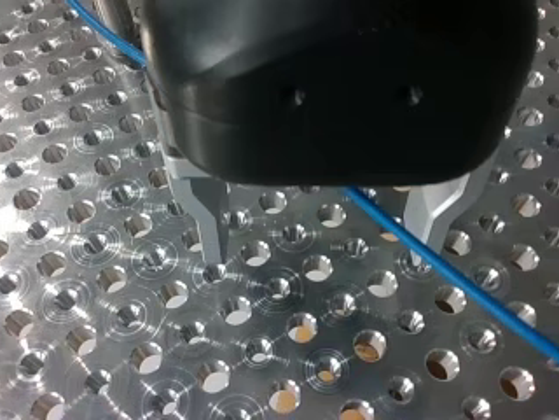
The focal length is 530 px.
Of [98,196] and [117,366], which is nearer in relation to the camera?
[117,366]

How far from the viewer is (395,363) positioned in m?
0.149

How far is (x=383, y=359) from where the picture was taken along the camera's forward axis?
149 mm

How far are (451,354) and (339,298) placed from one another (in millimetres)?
35

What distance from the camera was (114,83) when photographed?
210 mm

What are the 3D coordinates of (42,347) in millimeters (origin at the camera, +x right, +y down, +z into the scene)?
(-68, 40, 153)

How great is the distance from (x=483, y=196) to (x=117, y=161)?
0.126 meters

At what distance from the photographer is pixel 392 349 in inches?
5.93

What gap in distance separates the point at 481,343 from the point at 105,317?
0.362ft

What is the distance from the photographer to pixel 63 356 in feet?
0.497

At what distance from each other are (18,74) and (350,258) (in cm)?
15.1

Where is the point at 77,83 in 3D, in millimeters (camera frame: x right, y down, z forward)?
(-79, -50, 211)

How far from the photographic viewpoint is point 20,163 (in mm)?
190

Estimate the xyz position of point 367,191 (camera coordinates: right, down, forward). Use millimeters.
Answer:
(30, -6, 180)

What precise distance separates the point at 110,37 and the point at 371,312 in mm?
145

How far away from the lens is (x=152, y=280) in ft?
0.537

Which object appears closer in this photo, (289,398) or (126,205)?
(289,398)

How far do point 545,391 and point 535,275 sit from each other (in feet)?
0.115

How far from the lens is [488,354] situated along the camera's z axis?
149mm

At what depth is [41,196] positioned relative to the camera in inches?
7.16

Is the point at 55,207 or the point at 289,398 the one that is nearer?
the point at 289,398
